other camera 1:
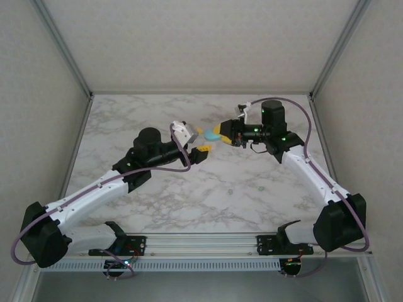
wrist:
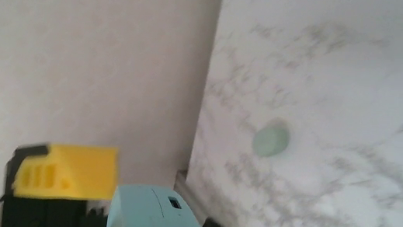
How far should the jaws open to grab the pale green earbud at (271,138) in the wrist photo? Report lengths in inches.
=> Probably around 2.4 in.
